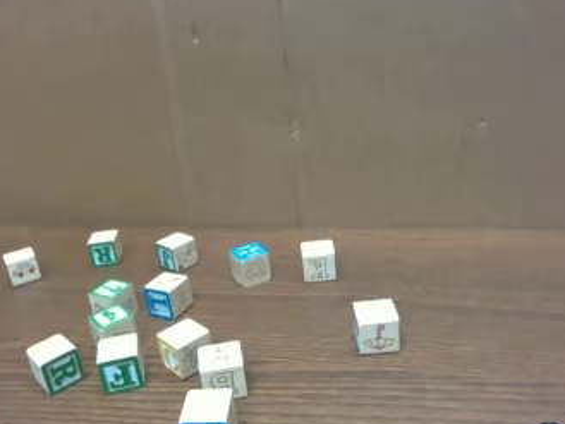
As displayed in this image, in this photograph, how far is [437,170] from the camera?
1.920 ft

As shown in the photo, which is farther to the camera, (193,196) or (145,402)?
(193,196)

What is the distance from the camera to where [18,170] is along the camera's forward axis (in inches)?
29.36

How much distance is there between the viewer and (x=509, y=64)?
20.86 inches

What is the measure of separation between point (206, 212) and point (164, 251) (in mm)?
128

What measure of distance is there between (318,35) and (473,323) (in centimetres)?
31.3

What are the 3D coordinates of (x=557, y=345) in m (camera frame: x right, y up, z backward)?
(0.197, -0.097, -0.404)

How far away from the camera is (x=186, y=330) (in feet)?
1.367

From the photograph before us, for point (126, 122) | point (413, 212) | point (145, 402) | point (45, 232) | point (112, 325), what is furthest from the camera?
point (45, 232)

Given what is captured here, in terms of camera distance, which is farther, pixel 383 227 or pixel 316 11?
pixel 383 227

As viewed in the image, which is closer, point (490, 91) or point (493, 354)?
point (493, 354)

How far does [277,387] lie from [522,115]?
351mm

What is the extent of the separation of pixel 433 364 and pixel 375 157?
0.856ft

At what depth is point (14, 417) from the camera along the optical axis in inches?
15.03

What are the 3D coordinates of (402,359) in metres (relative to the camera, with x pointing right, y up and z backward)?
(0.087, -0.108, -0.405)

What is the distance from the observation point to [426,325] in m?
0.442

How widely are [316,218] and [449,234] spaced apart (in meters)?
0.145

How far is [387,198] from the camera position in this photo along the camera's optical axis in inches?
24.06

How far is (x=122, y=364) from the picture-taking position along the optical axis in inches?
15.52

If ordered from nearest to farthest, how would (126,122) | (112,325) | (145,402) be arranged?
(145,402) < (112,325) < (126,122)

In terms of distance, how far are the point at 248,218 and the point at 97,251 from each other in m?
0.179

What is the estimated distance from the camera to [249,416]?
365mm

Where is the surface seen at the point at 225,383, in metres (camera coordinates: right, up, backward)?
(-0.039, -0.117, -0.373)
